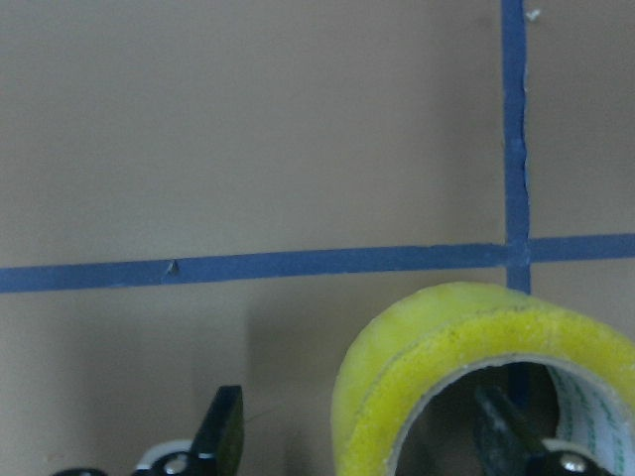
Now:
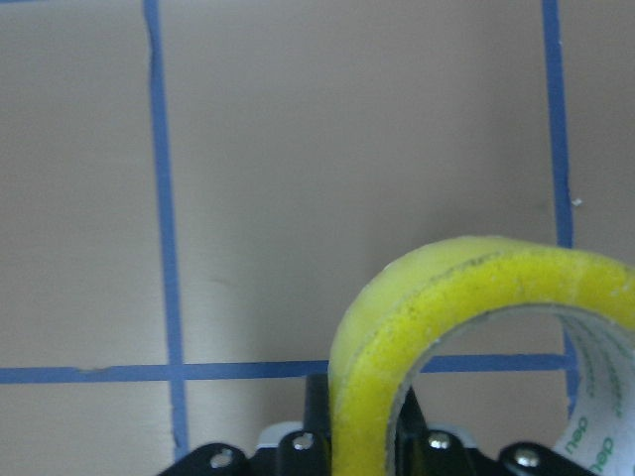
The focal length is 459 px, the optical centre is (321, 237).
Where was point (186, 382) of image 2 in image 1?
out of view
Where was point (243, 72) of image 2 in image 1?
out of view
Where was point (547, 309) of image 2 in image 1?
moved
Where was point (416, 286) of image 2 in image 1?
moved
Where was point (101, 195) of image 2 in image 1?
out of view
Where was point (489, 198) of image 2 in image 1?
out of view
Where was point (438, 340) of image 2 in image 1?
moved
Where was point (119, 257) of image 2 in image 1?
out of view
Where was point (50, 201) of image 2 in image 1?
out of view
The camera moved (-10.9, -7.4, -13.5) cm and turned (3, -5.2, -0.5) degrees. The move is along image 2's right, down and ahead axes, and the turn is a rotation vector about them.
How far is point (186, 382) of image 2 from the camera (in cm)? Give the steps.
Same point in image 1: out of view, so can't triangulate
Depth ≈ 32.4 cm
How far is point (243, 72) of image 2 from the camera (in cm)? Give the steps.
Same point in image 1: out of view, so can't triangulate
Depth ≈ 32.0 cm
